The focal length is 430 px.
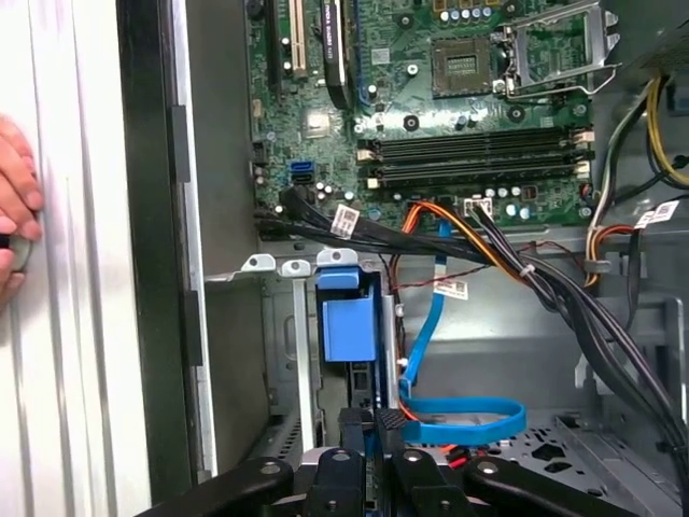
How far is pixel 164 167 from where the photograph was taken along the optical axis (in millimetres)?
170

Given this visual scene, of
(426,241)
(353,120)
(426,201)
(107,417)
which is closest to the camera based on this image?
(426,241)

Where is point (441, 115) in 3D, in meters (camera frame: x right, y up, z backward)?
(0.073, 0.108, -0.311)

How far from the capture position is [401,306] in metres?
0.259

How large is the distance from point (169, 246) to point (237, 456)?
0.474 ft

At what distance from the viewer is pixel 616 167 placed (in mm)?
297

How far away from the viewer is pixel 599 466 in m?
0.245

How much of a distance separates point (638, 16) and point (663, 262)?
0.147 metres

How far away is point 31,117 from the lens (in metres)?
0.368

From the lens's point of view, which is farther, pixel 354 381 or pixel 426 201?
pixel 426 201

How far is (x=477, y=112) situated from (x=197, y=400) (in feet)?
0.864

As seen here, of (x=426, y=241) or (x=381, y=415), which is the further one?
(x=426, y=241)

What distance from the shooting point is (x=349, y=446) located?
13.0 centimetres

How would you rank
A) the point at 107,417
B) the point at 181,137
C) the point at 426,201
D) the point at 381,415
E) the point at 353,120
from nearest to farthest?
the point at 381,415 → the point at 181,137 → the point at 426,201 → the point at 353,120 → the point at 107,417

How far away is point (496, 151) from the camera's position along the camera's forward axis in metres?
0.299

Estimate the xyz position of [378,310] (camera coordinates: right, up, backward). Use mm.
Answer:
(16, -21, -191)

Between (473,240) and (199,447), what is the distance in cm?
18.6

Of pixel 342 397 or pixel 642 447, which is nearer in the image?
pixel 342 397

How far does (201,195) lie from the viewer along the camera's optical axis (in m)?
0.184

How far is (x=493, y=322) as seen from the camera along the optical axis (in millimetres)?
328

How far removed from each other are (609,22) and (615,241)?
5.58 inches

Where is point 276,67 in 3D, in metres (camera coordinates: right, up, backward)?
(-0.050, 0.147, -0.320)

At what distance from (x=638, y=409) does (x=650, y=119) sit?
19.1 cm
